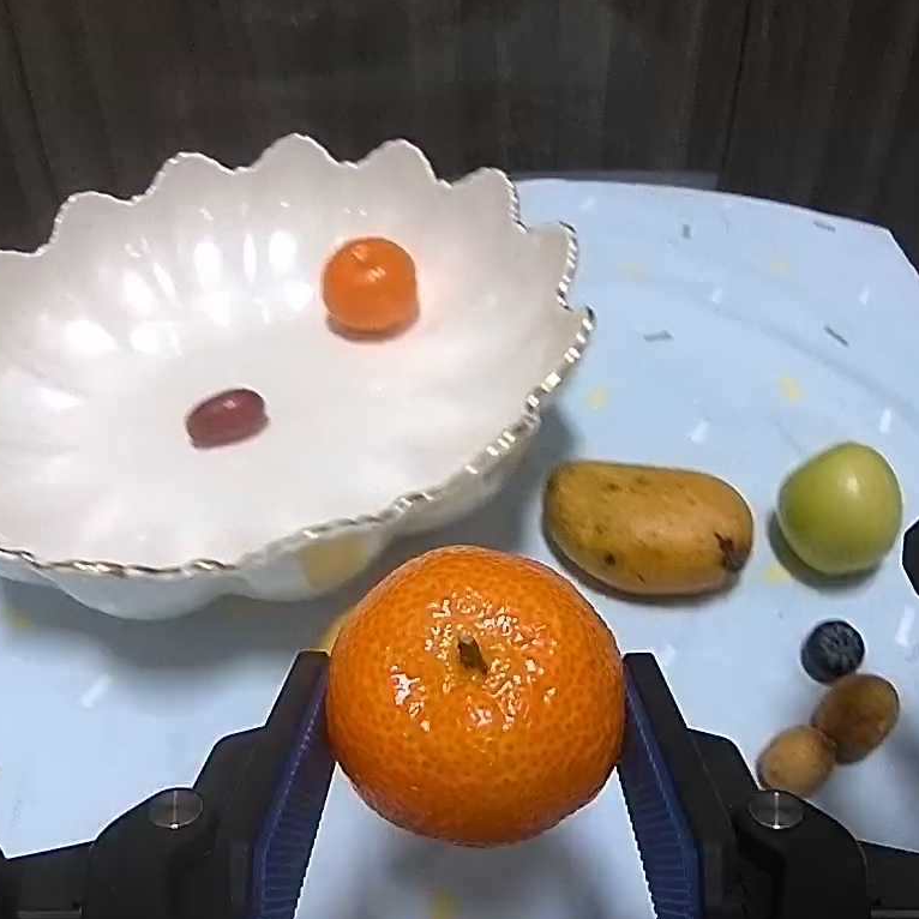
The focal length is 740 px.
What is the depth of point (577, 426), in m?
0.308
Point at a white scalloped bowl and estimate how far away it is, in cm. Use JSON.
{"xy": [46, 439], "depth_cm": 28.6}
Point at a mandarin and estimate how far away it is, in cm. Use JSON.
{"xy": [472, 672], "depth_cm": 9.5}
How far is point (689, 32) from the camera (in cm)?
49.5
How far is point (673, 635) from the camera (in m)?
0.240
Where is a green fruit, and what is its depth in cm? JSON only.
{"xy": [839, 509], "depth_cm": 23.1}
